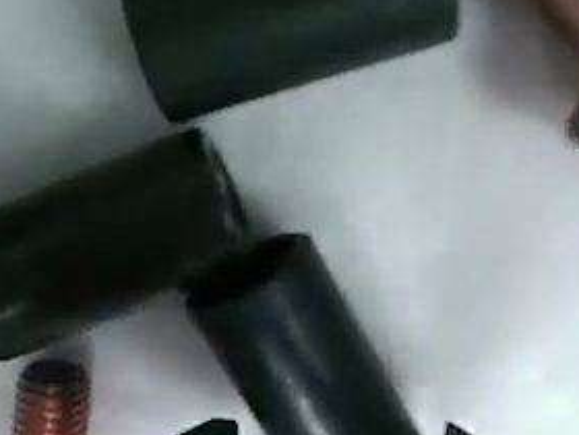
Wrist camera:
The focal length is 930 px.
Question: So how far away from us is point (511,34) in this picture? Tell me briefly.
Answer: Somewhere near 11.8 cm.

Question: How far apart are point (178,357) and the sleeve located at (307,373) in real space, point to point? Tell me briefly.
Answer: Approximately 2.4 cm.

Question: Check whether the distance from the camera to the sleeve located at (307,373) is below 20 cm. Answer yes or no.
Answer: yes

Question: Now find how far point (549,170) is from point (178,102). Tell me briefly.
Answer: 4.9 cm

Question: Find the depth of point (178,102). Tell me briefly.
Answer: About 10.6 cm.

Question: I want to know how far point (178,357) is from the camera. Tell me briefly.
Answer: Roughly 12.7 cm.

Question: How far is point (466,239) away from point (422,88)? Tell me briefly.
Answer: They're about 2.1 cm apart.

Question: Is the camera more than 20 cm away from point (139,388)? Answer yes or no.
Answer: no

